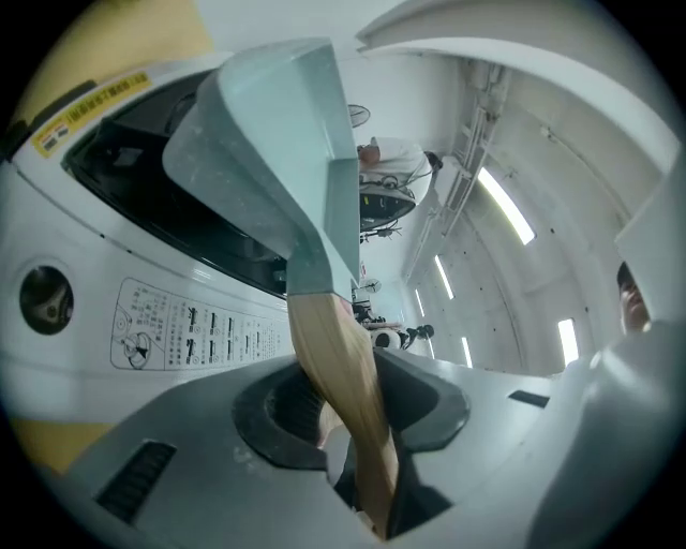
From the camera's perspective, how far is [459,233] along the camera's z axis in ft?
11.751

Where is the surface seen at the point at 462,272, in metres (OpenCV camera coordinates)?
(3.244, -0.010, 3.890)

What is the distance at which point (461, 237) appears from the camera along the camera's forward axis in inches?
139.68

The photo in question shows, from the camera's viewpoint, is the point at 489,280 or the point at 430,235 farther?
the point at 430,235

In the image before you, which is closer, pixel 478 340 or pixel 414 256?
pixel 478 340

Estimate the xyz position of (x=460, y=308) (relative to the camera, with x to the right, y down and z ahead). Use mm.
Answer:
(3503, 1064, 4245)

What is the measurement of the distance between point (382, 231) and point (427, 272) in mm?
4199

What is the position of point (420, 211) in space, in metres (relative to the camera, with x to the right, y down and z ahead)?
(1.959, -1.589, 3.805)

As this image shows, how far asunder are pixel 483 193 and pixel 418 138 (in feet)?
4.959

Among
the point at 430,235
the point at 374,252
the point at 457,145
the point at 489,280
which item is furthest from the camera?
the point at 374,252

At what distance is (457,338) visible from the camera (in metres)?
4.532

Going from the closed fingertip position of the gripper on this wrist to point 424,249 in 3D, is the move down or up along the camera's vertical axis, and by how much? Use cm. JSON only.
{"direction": "up", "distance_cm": 78.7}

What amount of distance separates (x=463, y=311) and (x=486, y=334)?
3.471 ft

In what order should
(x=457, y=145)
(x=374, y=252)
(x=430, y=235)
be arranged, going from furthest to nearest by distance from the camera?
(x=374, y=252) → (x=430, y=235) → (x=457, y=145)

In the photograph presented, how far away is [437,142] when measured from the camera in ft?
7.190

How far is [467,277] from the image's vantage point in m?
3.667

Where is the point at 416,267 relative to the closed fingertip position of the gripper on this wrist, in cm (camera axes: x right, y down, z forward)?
(265.9, -26.7, 561.5)

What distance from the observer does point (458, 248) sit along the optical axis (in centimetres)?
381.2

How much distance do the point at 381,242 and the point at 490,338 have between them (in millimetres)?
3928

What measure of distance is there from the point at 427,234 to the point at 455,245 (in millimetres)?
881

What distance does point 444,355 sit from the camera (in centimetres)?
516.5

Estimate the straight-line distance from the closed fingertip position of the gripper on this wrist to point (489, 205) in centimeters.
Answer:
349.9

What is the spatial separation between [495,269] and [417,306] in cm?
412.2

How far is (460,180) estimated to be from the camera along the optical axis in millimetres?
2211

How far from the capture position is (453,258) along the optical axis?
4153 millimetres
